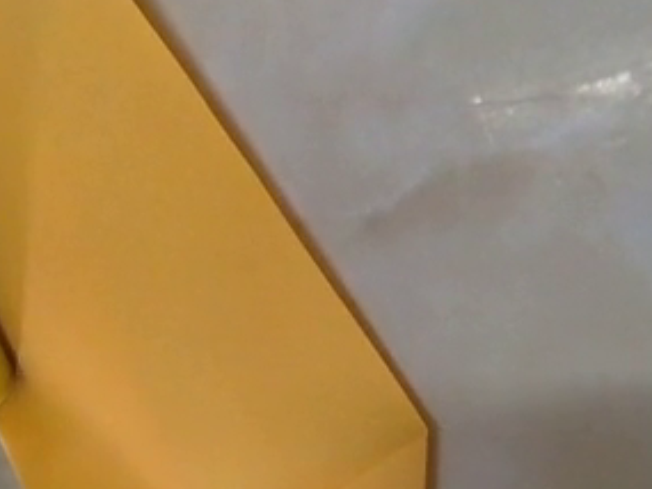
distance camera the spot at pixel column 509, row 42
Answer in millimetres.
82
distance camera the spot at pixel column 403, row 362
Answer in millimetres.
99
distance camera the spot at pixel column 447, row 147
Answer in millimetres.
89
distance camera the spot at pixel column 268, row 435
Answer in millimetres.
117
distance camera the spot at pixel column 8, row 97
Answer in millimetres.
135
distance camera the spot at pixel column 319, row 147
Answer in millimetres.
100
